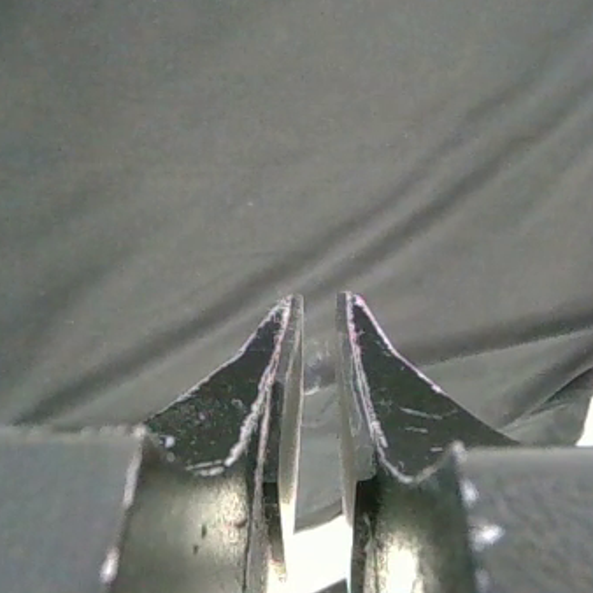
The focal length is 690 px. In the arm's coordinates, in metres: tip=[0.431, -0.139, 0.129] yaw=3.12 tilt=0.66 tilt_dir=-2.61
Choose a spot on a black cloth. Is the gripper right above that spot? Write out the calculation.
Black cloth: at (121, 74)
Spot straight below the gripper: (130, 131)
Gap right in the image ≈ 0.000 m
Gap up in the image ≈ 0.020 m
Image right, in the arm's axes = (cos(yaw), sin(yaw)) = (cos(3.12), sin(3.12)) = (-1.000, 0.022)
Image up, in the arm's axes = (-sin(yaw), cos(yaw)) = (-0.022, -1.000)
Move = gap right * image right + gap up * image up = 0.000 * (-1.000, 0.022) + 0.020 * (-0.022, -1.000) = (0.000, -0.020) m
Goal = tip + move = (0.431, -0.139) + (0.000, -0.020) = (0.431, -0.159) m
Length of the move = sqrt(0.000^2 + (-0.020)^2) = 0.02000 m
Lined up (within 0.02 m)? 0.02000 >= 0.02, so no
